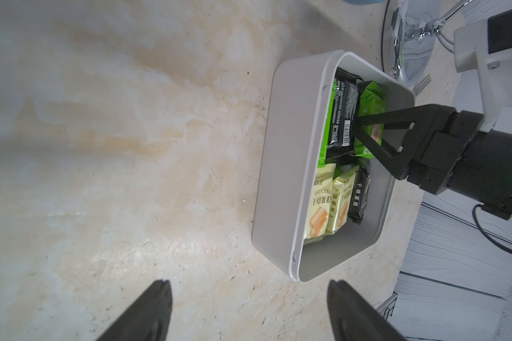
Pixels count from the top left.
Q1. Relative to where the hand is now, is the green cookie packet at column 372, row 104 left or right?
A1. Right, judging by the image.

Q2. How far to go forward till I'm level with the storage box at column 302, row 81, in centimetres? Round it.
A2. About 11 centimetres.

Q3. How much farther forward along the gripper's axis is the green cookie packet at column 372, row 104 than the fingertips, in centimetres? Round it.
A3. 16 centimetres or so.

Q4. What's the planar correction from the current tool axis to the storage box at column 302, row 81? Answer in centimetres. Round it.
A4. Move 5 centimetres to the right and 7 centimetres up.

